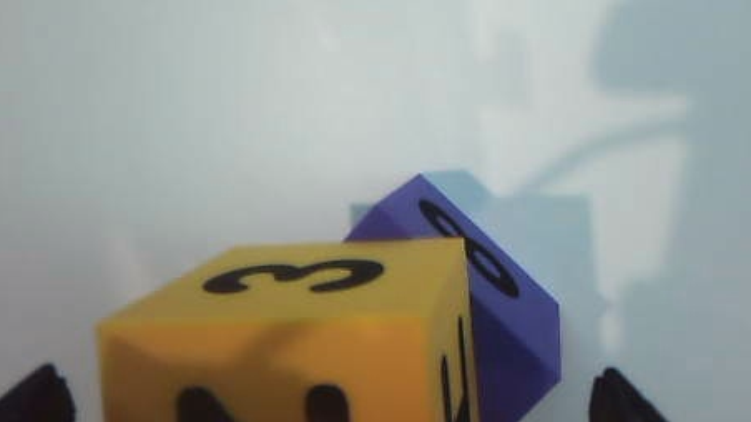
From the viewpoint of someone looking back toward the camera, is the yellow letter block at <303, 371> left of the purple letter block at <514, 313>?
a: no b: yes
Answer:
a: no
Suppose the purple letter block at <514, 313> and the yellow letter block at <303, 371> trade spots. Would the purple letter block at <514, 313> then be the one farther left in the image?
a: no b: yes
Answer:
b: yes
